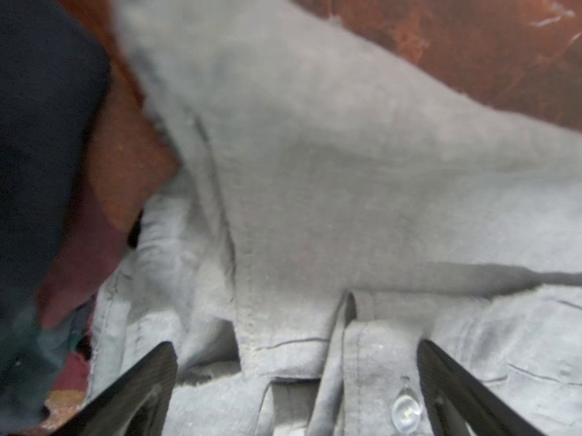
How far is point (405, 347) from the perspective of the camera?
4.24 inches

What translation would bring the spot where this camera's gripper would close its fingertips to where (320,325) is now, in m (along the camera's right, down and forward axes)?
(0.011, -0.007, 0.011)

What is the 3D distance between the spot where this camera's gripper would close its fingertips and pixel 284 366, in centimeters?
2.0

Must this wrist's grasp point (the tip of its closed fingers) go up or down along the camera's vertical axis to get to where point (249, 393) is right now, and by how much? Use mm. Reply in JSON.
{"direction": "down", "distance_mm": 27}

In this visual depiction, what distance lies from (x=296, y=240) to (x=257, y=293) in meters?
0.025

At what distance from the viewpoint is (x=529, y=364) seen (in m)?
0.120

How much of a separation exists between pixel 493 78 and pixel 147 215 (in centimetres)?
12.5

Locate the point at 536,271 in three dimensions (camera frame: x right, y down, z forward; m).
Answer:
(0.107, 0.022, 0.104)

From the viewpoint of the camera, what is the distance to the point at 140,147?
0.068 meters

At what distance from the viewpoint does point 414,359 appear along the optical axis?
0.359ft

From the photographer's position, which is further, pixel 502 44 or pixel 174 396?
pixel 174 396

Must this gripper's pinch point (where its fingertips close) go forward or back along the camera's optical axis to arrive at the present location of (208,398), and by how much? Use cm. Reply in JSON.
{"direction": "forward", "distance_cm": 2.2}

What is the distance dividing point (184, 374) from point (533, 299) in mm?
159

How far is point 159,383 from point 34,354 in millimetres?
50

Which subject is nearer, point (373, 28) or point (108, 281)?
point (373, 28)

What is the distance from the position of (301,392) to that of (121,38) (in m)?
0.145

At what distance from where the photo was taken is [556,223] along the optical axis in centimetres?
9.6

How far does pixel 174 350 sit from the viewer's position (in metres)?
0.095

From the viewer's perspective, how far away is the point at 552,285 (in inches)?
4.14

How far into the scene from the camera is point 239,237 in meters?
0.091

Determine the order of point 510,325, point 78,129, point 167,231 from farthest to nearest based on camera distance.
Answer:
point 510,325 → point 167,231 → point 78,129

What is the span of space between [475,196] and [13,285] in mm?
149

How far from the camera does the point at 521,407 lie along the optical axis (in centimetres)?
13.1

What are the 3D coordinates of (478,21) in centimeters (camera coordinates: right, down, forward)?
(5.7, -5.6, 7.3)

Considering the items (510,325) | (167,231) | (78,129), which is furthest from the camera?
(510,325)

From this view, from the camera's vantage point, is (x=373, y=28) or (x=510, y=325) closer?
(x=373, y=28)

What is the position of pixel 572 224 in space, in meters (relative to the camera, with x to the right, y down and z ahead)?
(0.114, 0.003, 0.096)
